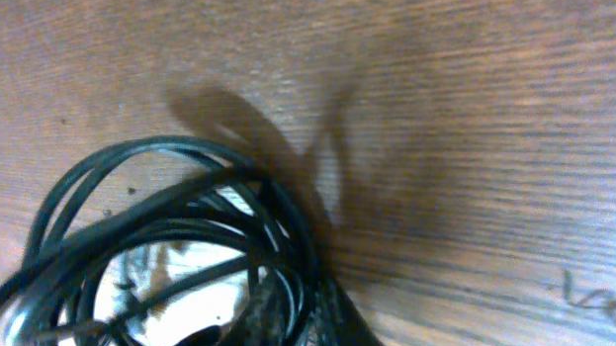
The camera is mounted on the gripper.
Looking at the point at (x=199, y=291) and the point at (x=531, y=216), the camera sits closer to the point at (x=531, y=216).
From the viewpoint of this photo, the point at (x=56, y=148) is 148 mm away.
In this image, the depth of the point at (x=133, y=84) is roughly 111 mm.
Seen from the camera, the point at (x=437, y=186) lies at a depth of 74 mm.
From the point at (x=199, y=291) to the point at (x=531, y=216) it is 117 mm.
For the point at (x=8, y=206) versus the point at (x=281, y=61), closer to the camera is the point at (x=281, y=61).
